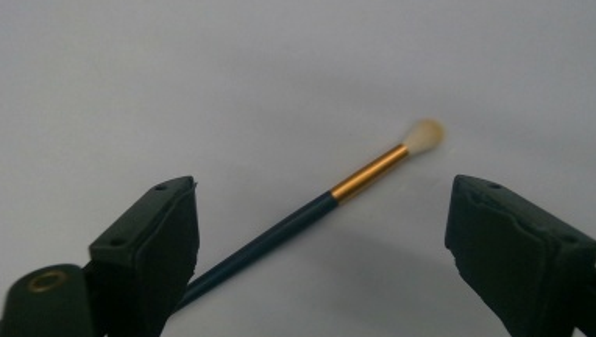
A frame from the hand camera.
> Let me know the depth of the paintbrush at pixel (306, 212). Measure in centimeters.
The camera is 14.0 cm from the paintbrush at pixel (306, 212).
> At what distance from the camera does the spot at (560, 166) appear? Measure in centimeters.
15.0 cm or so.
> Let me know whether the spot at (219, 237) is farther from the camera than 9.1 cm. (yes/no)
Yes.
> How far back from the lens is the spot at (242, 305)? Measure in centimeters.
The depth is 13.6 cm.
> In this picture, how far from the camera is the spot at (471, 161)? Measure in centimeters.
Somewhere near 15.0 cm.
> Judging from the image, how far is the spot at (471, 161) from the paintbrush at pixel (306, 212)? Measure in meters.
That's roughly 0.077 m.
